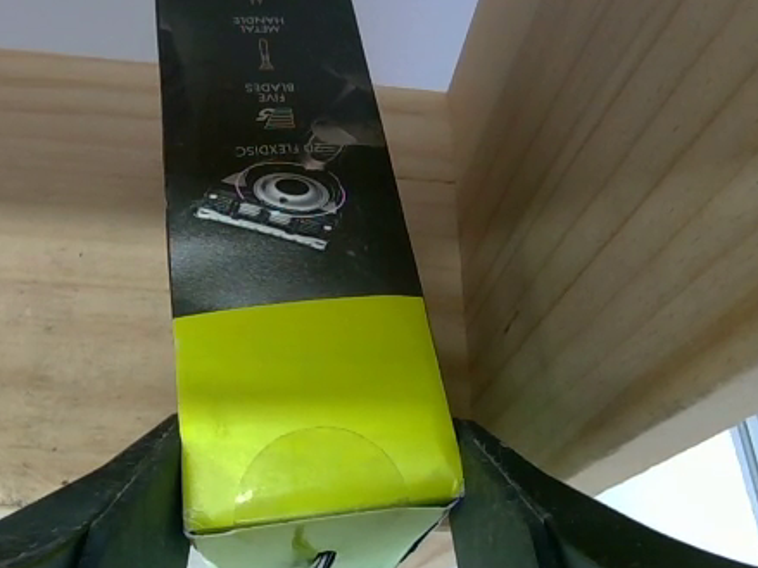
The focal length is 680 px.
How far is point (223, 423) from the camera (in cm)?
12.8
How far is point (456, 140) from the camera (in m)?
0.291
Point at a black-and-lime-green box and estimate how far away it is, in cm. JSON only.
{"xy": [315, 420], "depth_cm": 12.9}
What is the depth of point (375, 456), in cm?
12.6
